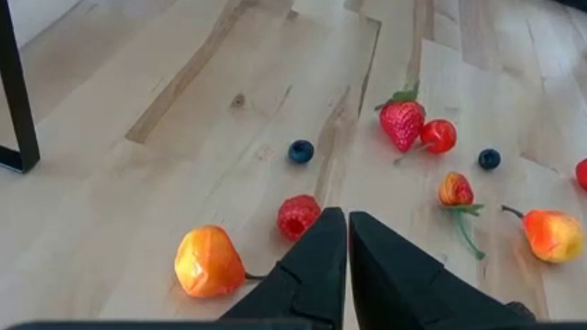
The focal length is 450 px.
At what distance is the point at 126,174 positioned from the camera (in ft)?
0.839

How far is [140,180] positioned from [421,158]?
19.2cm

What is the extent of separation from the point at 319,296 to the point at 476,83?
1.306 feet

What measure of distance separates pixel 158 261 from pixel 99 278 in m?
0.027

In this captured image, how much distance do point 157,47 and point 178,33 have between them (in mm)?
26

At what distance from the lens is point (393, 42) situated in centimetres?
42.3

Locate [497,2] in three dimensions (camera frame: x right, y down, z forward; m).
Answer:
(0.253, -0.202, 0.540)

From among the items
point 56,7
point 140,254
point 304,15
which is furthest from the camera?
point 304,15

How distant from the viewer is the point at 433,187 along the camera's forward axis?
308mm

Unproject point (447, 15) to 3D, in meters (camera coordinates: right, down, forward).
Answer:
(0.170, -0.165, 0.484)

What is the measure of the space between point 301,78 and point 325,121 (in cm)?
4.9

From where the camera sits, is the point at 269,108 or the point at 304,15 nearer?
the point at 269,108

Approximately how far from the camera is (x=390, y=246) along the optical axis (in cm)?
8.4

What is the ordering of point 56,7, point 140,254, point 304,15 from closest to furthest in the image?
point 140,254 → point 56,7 → point 304,15

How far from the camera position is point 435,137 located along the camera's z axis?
32.1 cm

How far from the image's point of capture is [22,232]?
0.218 meters

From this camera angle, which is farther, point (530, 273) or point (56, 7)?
point (56, 7)

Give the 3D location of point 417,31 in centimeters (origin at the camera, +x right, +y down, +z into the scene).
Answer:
(12.5, -13.6, 44.7)

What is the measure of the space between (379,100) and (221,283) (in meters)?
0.215

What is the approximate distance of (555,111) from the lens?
0.414 m

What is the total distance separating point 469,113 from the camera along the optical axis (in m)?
0.380

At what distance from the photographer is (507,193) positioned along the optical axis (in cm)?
32.2

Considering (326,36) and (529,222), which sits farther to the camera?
(326,36)
